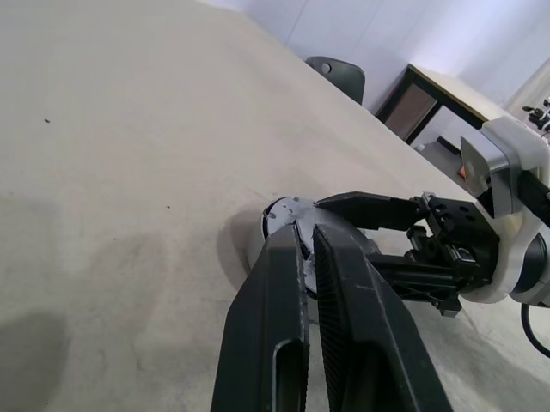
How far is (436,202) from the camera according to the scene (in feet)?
0.754

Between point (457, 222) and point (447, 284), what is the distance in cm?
4.3

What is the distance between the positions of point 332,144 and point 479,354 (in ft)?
0.944

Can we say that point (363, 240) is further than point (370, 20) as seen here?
No

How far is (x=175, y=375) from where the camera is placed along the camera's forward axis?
0.159 meters

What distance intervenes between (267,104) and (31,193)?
0.319 m

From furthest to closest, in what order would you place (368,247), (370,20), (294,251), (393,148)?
1. (370,20)
2. (393,148)
3. (368,247)
4. (294,251)

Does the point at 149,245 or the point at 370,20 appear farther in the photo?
the point at 370,20

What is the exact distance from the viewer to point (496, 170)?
16.6 cm

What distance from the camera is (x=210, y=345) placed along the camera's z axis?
0.178m

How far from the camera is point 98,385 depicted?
14.1 cm

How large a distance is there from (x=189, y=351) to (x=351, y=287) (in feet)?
0.437

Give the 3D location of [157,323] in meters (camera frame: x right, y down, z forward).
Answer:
(-0.061, 0.060, 0.173)

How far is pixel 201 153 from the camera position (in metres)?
0.299

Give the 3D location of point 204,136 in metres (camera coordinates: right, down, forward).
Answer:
(-0.068, -0.070, 0.322)

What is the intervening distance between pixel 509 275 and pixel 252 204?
184 mm

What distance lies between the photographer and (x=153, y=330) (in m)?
0.169

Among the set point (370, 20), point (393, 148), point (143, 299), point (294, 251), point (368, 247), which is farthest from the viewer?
point (370, 20)

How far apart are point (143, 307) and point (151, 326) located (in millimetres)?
11

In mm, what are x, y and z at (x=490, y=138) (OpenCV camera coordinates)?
(116, -38, 175)

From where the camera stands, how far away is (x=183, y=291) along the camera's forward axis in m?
0.194

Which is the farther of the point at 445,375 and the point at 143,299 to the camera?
the point at 445,375

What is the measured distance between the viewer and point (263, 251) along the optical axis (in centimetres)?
8.1
